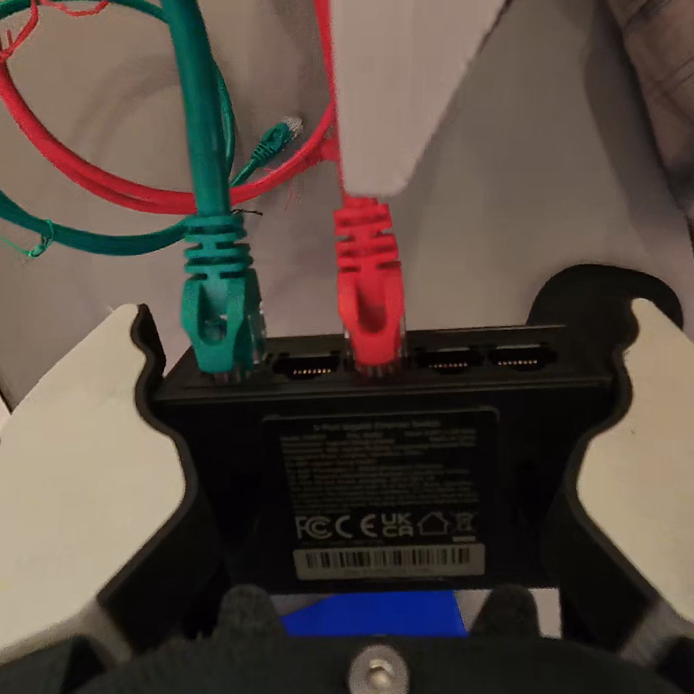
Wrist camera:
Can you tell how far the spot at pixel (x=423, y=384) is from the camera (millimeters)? 89 mm
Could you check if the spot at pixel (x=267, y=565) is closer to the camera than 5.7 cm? No
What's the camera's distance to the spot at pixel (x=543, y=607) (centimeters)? 42.8 cm
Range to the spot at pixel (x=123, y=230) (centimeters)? 32.1 cm
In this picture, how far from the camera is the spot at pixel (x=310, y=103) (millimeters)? 316 mm
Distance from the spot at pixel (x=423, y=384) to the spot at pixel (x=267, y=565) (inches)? 2.1 in
